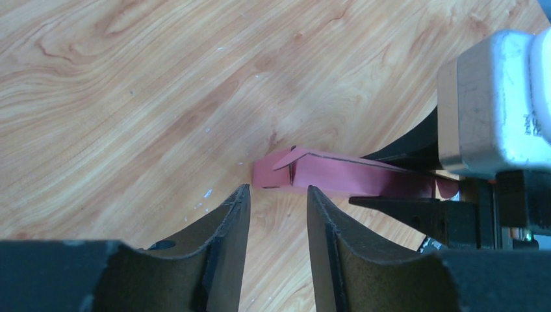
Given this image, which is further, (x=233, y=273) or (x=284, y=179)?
(x=284, y=179)

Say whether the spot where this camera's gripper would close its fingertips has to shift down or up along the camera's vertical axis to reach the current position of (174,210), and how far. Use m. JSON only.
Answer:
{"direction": "down", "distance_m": 0.024}

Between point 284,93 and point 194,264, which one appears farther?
point 284,93

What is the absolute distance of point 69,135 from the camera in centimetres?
20.1

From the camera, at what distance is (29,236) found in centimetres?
18.8

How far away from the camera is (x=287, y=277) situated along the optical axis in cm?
25.4

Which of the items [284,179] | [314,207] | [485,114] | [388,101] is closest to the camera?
[485,114]

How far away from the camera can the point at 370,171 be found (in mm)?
198

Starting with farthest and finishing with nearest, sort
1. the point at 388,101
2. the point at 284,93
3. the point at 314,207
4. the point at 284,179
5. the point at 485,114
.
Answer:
the point at 388,101
the point at 284,93
the point at 284,179
the point at 314,207
the point at 485,114

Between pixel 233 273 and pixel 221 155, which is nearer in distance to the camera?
pixel 233 273

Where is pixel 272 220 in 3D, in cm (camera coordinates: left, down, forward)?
(0.7, 5.6, 25.4)

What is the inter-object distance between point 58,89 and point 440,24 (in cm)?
42.2

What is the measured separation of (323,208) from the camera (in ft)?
0.357

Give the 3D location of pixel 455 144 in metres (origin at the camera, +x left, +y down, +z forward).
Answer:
(-0.056, -0.004, 0.090)

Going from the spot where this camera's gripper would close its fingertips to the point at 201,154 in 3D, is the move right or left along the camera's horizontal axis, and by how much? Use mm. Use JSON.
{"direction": "left", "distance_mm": 65}

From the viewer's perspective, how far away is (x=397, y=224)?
30.7cm

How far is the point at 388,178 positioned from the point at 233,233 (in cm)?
14.5

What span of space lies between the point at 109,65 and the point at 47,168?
3.45 inches

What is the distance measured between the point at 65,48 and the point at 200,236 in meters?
0.212

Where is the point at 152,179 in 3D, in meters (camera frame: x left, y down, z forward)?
(0.101, 0.017, 0.220)

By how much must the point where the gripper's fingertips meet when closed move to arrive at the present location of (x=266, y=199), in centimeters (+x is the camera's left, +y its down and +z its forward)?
(1.2, 1.9, 10.4)

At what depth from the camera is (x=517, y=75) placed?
7.8cm

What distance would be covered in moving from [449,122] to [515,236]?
2.65 inches

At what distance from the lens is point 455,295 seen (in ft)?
0.100

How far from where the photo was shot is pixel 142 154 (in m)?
0.219

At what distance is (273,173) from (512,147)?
0.486ft

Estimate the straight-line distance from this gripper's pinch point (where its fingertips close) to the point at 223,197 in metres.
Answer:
0.103
